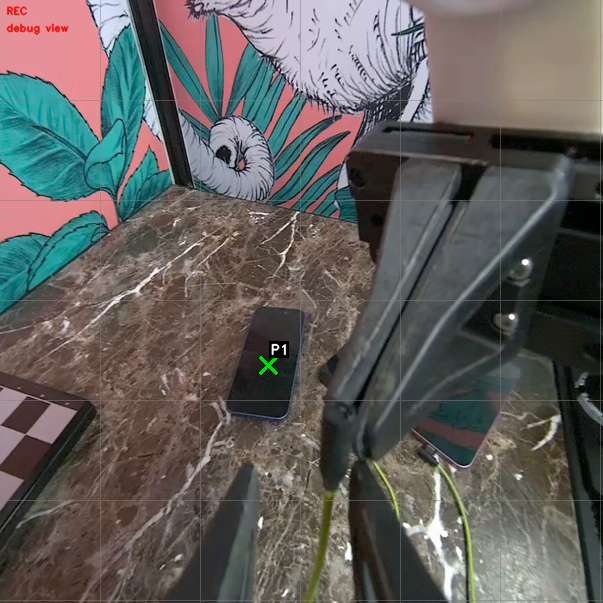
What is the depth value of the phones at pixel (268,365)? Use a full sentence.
Judging by eye, the phones at pixel (268,365) are 41.3 cm from the camera.

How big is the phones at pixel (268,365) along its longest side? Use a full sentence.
Along its longest axis, the phones at pixel (268,365) measure 14.5 cm.

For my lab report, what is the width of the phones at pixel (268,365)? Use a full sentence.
Width-wise, the phones at pixel (268,365) comes in at 7.1 cm.

